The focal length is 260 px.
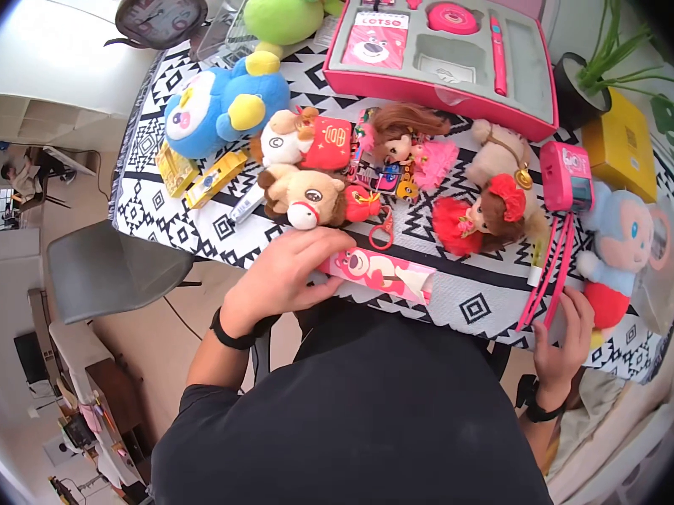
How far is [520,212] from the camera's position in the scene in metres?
0.22

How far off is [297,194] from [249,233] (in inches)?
5.60

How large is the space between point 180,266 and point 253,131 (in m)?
0.66

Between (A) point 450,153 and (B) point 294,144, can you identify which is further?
(B) point 294,144

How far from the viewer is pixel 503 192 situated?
22.2 centimetres

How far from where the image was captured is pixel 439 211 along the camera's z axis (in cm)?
31.5

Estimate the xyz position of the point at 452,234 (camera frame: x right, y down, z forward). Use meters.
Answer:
(0.143, -0.023, 0.299)

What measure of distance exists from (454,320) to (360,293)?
0.458 feet

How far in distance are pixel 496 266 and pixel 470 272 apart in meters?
0.04

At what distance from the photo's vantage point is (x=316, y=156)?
31.6 centimetres

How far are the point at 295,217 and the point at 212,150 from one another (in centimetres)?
19.5

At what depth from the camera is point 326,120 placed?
31.3cm

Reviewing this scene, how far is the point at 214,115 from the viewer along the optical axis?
1.000ft

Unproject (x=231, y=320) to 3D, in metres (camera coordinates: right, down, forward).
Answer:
(-0.139, 0.090, 0.315)

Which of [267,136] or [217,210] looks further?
[217,210]

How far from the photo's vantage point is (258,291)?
294 mm

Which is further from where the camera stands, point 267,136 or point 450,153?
point 267,136

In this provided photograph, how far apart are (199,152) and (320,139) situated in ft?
0.64

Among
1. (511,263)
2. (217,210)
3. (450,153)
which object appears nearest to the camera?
(450,153)

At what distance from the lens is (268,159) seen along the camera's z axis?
315mm

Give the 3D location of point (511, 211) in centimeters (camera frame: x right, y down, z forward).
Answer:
(18.0, -4.3, 22.2)

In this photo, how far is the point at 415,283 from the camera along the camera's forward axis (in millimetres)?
277

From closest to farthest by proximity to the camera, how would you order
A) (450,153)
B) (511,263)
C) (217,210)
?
(450,153)
(511,263)
(217,210)
